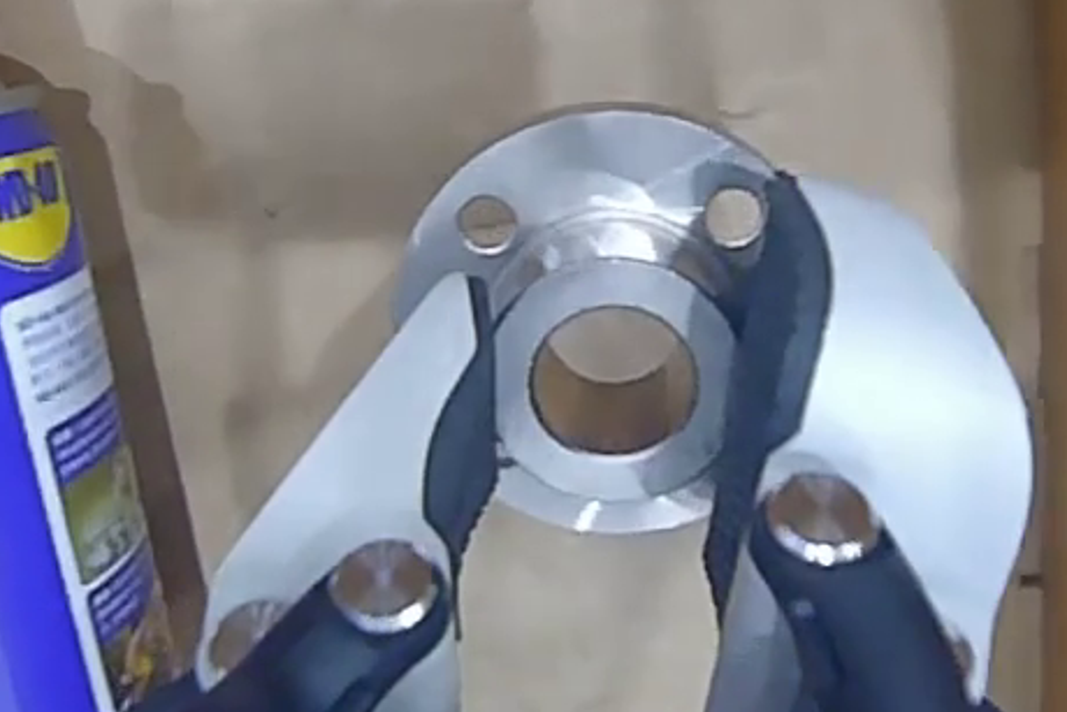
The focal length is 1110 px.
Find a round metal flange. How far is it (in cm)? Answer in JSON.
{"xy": [592, 209], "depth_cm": 12.7}
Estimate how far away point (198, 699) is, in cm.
8.3
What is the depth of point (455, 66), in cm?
18.2
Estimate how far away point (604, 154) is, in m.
0.127
